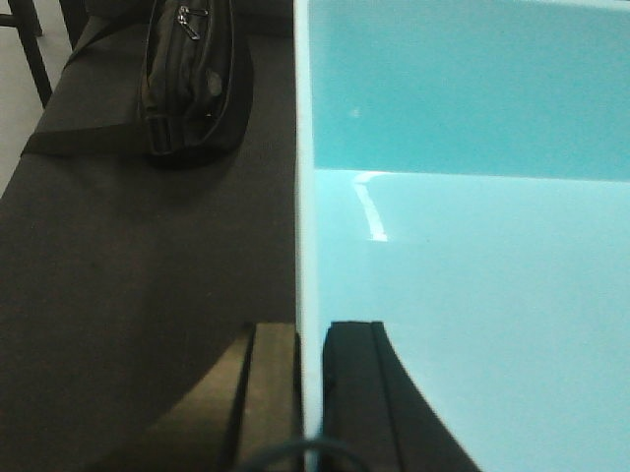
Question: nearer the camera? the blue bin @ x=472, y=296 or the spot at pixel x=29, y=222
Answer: the blue bin @ x=472, y=296

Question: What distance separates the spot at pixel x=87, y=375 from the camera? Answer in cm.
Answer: About 44cm.

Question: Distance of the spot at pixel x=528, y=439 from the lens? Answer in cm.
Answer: It's 20cm away.

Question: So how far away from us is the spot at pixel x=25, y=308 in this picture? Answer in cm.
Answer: Its depth is about 47cm.

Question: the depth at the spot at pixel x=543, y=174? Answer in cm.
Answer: The camera is 25cm from the spot at pixel x=543, y=174.

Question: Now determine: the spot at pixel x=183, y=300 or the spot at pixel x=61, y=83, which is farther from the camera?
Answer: The spot at pixel x=61, y=83 sits farther back.

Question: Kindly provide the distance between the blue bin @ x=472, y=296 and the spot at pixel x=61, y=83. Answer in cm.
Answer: About 71cm apart.

